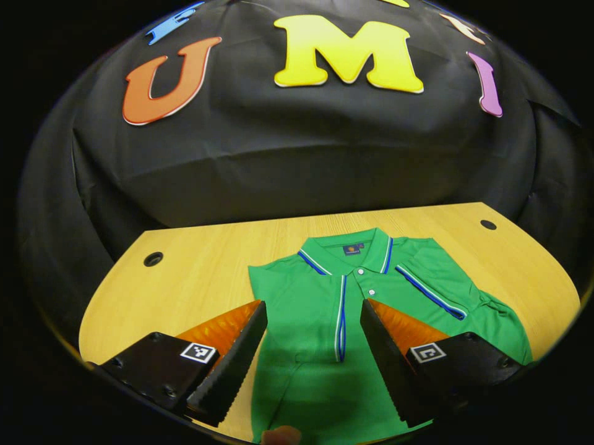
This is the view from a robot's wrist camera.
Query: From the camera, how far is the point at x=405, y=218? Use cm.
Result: 41.0 cm
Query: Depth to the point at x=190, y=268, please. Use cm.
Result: 32.9 cm
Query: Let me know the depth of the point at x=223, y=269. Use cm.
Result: 32.2 cm
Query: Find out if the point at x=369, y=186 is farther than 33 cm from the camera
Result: yes
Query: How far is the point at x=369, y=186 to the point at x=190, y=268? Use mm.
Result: 438 mm
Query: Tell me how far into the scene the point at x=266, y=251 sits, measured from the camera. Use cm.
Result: 36.2 cm
